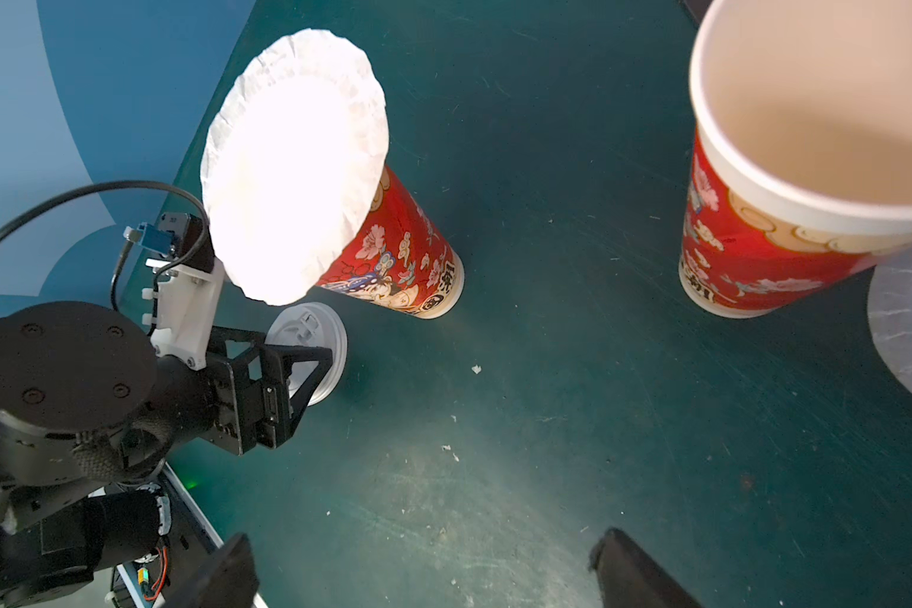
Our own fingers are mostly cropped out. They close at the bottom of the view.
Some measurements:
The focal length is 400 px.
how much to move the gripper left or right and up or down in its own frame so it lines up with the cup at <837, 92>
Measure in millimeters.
113 mm to the right; 96 mm up
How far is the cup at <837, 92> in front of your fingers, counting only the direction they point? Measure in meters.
0.062 m
